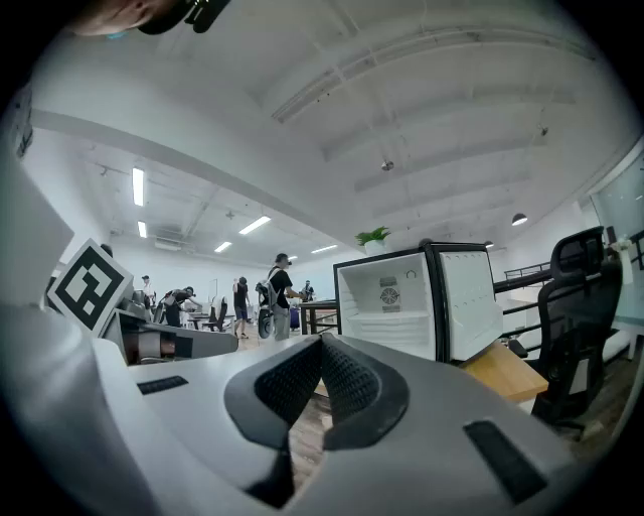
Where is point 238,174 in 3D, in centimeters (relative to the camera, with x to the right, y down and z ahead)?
(-79.3, -77.9, 122.9)

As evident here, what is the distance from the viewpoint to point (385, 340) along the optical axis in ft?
2.265

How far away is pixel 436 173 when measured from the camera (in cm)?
267.2

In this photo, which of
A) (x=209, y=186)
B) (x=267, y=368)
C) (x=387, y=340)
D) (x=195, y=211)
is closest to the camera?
(x=267, y=368)

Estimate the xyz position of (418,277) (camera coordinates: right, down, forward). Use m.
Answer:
(0.459, 0.098, 0.662)

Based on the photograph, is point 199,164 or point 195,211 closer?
point 199,164

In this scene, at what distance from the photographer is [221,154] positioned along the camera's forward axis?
109.2 cm

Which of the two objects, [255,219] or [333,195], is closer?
[333,195]

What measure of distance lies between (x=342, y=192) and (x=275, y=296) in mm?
2313

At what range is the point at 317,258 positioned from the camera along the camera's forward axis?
18.489 feet

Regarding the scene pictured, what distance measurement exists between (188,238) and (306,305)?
186.95 inches

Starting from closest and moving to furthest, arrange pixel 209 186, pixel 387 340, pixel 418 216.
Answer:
pixel 387 340, pixel 209 186, pixel 418 216

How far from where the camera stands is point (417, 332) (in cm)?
61.5

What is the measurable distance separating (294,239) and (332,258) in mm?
1569

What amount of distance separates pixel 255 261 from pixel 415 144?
236.58 inches

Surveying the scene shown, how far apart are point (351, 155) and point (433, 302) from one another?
284.0 centimetres

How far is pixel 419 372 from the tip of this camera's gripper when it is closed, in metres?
0.074

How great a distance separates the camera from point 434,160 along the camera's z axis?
2.396 metres

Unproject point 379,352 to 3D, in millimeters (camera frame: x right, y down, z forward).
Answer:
(34, 56, 79)

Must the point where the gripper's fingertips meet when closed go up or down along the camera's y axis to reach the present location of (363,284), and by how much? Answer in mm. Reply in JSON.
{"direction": "down", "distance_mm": 98}

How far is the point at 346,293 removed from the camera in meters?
0.706

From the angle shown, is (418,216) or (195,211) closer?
(195,211)

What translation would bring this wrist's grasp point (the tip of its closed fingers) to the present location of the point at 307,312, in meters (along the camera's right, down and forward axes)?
(-0.176, 0.601, 1.617)

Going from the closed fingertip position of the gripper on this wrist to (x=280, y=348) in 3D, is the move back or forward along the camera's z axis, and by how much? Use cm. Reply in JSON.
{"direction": "back", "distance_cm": 2.3}

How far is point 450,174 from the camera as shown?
2.640 m

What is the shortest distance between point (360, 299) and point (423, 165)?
3.325 m

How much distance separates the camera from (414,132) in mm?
1912
